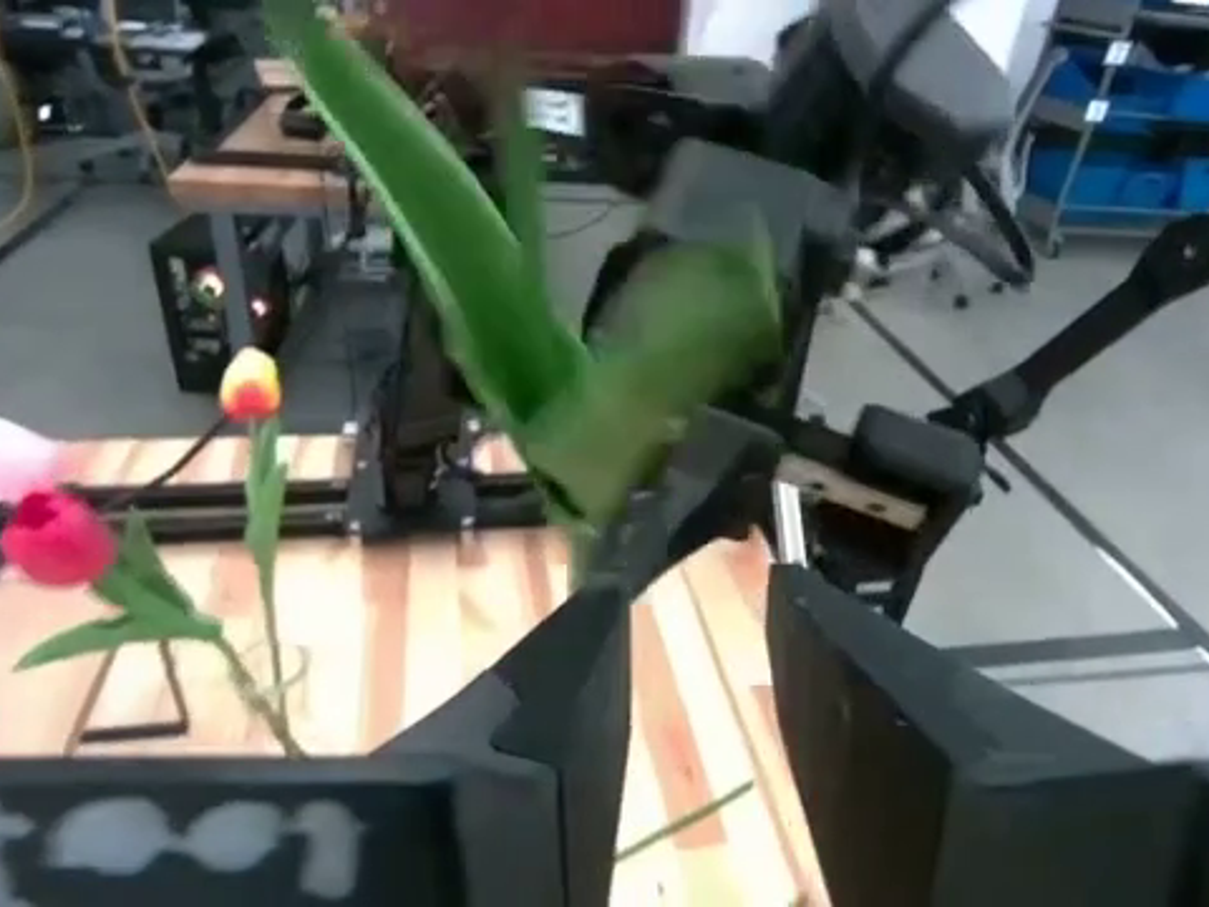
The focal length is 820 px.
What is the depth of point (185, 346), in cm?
250.9
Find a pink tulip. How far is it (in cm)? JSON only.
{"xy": [8, 457], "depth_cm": 35.2}
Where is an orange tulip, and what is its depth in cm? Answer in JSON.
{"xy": [250, 389], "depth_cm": 47.3}
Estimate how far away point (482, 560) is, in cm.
80.1
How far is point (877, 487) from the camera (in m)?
0.263
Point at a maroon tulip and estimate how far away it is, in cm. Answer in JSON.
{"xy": [59, 545], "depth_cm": 33.1}
